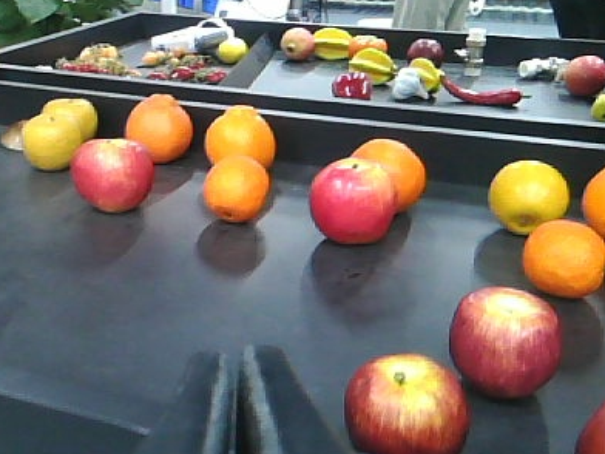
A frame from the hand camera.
**So how far away from us is the spot at pixel (150, 184) in this picture?
Options: 3036 millimeters | 900 millimeters | 1653 millimeters**
900 millimeters

**Is the spot at pixel (230, 400) nearer the camera than the spot at pixel (2, 172) is?
Options: No | Yes**
Yes

**I want to know how far the spot at pixel (150, 184) is from the spot at pixel (422, 51).
Options: 474 millimeters | 937 millimeters**
937 millimeters

**Range to the spot at pixel (422, 51)?
Options: 765 millimeters | 1661 millimeters | 3607 millimeters**
1661 millimeters

**How far is the spot at pixel (436, 240) from me, looking through this camera?
Options: 874 millimeters | 199 millimeters | 417 millimeters**
874 millimeters

**distance from camera to the spot at pixel (317, 139)?
Options: 3506 millimeters | 1084 millimeters | 6304 millimeters | 1950 millimeters**
1084 millimeters

**Please report the distance between the lens and the spot at pixel (349, 125).
Options: 623 millimeters | 1066 millimeters | 1822 millimeters | 3115 millimeters**
1066 millimeters

